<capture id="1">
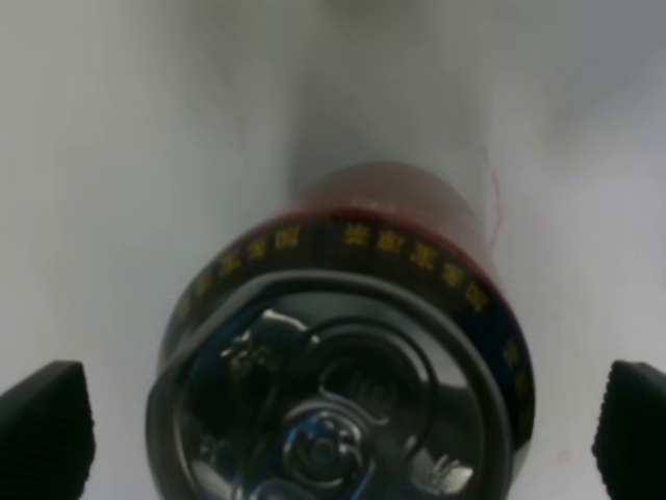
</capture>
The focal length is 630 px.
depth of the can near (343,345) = 0.091 metres
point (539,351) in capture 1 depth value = 0.201 metres
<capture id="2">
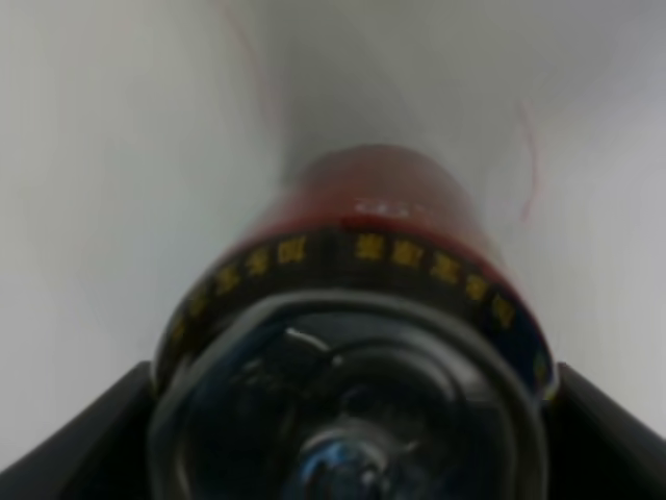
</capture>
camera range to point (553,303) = 0.193 metres
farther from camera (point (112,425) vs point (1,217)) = point (1,217)
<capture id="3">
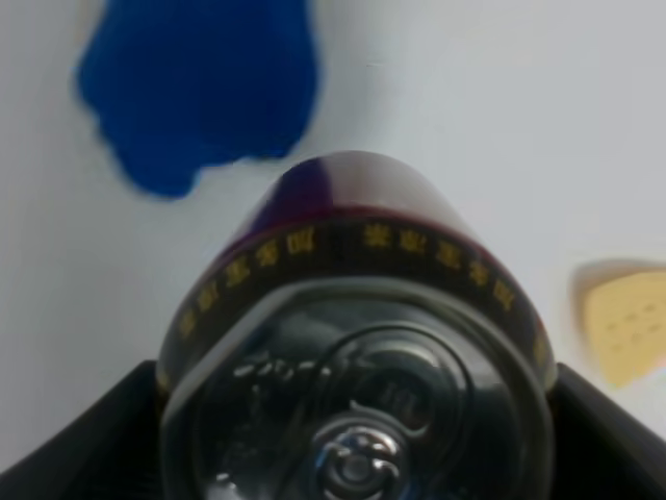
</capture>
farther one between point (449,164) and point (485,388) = point (449,164)
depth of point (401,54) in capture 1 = 0.189 metres
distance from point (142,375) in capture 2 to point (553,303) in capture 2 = 0.130 metres
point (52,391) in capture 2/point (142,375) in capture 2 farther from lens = point (52,391) in capture 2
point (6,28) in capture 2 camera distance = 0.196 metres
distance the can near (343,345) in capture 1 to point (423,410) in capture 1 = 0.015 metres
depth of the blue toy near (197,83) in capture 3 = 0.249 metres
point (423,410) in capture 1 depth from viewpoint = 0.091 metres
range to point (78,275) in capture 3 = 0.271 metres
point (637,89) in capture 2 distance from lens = 0.174 metres
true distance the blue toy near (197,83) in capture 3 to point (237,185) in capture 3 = 0.044 metres
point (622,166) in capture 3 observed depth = 0.283 metres
